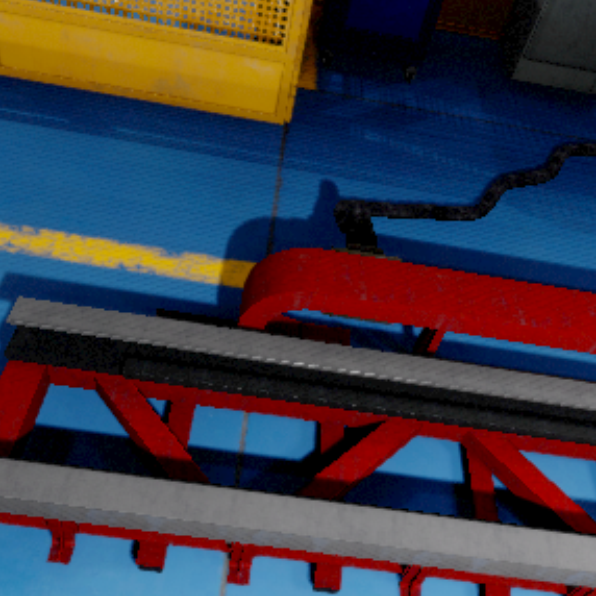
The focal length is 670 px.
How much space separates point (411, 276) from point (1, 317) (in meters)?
1.89

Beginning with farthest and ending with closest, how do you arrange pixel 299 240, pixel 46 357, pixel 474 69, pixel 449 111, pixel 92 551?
pixel 474 69, pixel 449 111, pixel 299 240, pixel 46 357, pixel 92 551

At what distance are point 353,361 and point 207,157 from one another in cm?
196

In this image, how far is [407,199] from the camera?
4213 mm

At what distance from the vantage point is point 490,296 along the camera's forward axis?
285 centimetres

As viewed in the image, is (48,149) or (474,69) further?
(474,69)

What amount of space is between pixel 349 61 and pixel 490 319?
3.26 meters

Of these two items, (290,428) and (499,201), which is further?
(499,201)

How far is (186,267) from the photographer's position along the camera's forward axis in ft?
11.5

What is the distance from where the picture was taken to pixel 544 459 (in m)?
3.09

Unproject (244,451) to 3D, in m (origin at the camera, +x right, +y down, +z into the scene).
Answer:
(-0.23, 0.64, 2.87)

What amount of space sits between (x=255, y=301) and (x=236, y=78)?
2135 mm

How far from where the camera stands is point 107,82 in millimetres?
4407

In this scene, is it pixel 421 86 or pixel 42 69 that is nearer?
pixel 42 69

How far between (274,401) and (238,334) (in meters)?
0.32

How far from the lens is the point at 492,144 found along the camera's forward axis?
4811mm

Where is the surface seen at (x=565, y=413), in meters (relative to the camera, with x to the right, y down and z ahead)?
(1.18, 0.50, 2.95)

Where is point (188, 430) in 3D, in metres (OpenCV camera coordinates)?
(-0.46, 0.54, 2.81)

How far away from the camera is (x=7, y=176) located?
148 inches

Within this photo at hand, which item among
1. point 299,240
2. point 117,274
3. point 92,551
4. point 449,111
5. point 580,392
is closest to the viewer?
point 92,551

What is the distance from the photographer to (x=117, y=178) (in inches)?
153

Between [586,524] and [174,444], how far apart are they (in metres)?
1.67

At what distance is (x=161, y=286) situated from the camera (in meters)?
3.40
